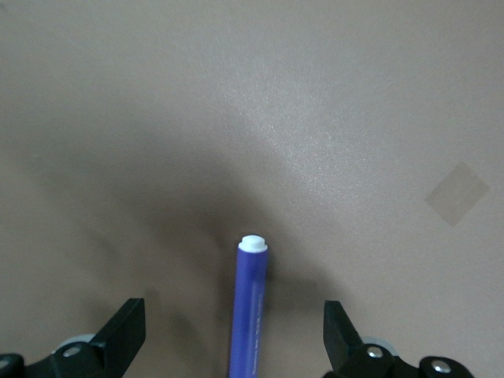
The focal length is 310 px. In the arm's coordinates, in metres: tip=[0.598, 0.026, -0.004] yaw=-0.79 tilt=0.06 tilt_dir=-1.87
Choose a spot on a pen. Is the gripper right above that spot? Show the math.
Pen: at (248, 311)
Going straight down, the gripper lands at: (235, 307)
Error right in the image: about 0.008 m
Error up in the image: about -0.001 m
Image right, in the arm's axes = (cos(yaw), sin(yaw)) = (cos(-0.79), sin(-0.79)) = (0.704, -0.710)
Image up, in the arm's axes = (-sin(yaw), cos(yaw)) = (0.710, 0.704)
Move = error right * image right + error up * image up = 0.008 * (0.704, -0.710) + (-0.001) * (0.710, 0.704) = (0.005, -0.006) m
Target = tip + move = (0.598, 0.026) + (0.005, -0.006) = (0.603, 0.020) m
Length of the move = sqrt(0.005^2 + (-0.006)^2) = 0.008 m
Lined up (within 0.02 m)? 0.008 < 0.02, so yes
